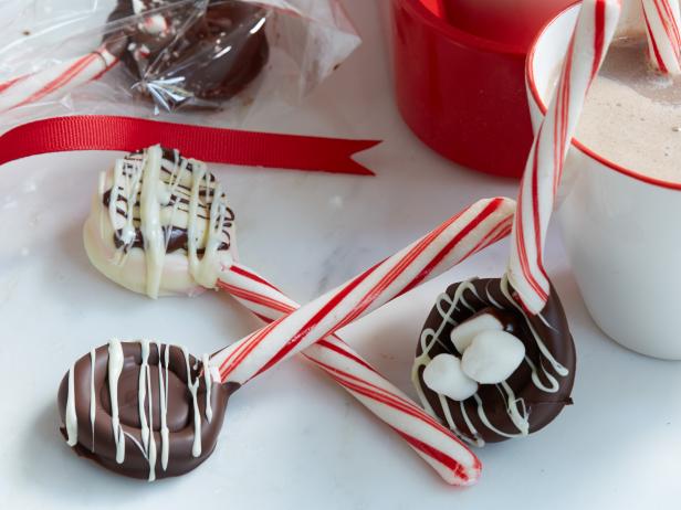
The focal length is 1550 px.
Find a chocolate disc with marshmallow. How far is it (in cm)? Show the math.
Location: (494, 362)
Edge pixels: (428, 316), (558, 411)
Span in the image = sqrt((558 - 428)^2 + (411 - 316)^2) = 161 px
Actual span: about 3.8 cm
Depth = focal length * actual span / span in the image = 1550 * 3.8 / 161 = 36.6 cm
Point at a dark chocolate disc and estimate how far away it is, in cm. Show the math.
Location: (148, 425)
Edge pixels: (58, 396), (221, 421)
Span in the image = sqrt((221 - 58)^2 + (421 - 396)^2) = 165 px
Actual span: about 4.0 cm
Depth = focal length * actual span / span in the image = 1550 * 4.0 / 165 = 37.6 cm
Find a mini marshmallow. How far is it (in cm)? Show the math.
Location: (492, 357)
Edge pixels: (463, 370), (522, 343)
Span in the image = sqrt((522 - 463)^2 + (370 - 343)^2) = 65 px
Actual span: about 1.5 cm
Depth = focal length * actual span / span in the image = 1550 * 1.5 / 65 = 35.8 cm
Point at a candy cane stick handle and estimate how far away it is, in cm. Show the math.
Location: (362, 291)
Edge pixels: (220, 375), (512, 205)
Span in the image = sqrt((512 - 220)^2 + (375 - 205)^2) = 338 px
Actual span: about 8.5 cm
Depth = focal length * actual span / span in the image = 1550 * 8.5 / 338 = 39.0 cm
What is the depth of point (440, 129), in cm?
44.5
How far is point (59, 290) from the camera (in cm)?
41.8
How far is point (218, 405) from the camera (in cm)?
37.6
